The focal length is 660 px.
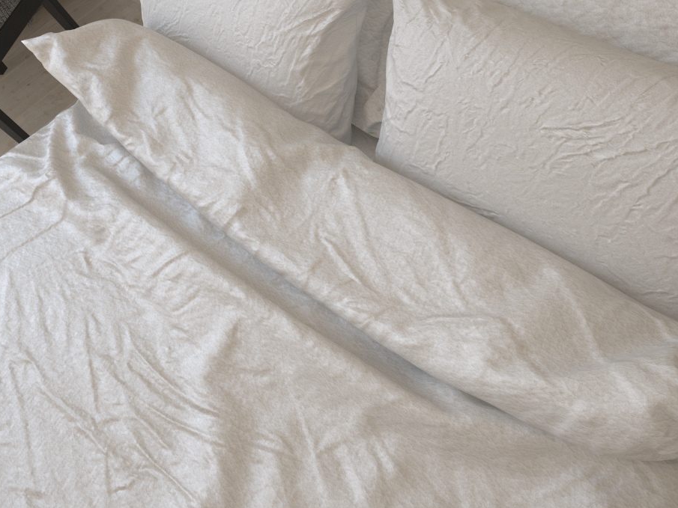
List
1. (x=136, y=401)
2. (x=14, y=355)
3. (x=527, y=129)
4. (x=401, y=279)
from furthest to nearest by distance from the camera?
(x=14, y=355) → (x=136, y=401) → (x=401, y=279) → (x=527, y=129)

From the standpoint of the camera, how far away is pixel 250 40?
990 mm

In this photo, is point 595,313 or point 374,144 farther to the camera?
point 374,144

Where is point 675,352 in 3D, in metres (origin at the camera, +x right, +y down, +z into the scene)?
(0.31, 0.09, 0.61)

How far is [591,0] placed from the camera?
73 cm

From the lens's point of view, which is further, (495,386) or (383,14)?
(383,14)

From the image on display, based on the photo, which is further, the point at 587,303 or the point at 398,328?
the point at 398,328

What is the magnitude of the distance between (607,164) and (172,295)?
1.86 ft

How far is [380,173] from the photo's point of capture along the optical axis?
2.79ft

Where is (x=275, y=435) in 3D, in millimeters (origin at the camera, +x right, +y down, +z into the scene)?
(-72, 206, 782)

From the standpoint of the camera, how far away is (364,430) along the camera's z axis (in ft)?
2.48

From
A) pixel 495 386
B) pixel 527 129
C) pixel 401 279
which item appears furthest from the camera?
pixel 401 279

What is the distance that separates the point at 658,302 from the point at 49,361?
30.2 inches

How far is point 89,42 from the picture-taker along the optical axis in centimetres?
107

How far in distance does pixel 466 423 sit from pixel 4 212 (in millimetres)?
819

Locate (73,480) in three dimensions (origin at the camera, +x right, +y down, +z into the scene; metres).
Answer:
(-0.31, 0.27, 0.82)

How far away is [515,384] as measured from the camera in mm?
649

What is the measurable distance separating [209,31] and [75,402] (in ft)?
1.93

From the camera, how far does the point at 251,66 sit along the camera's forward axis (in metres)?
1.01

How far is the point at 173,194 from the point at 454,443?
0.57m

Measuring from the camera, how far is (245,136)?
927 mm

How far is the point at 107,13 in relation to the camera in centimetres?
218

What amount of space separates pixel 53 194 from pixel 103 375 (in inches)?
13.0
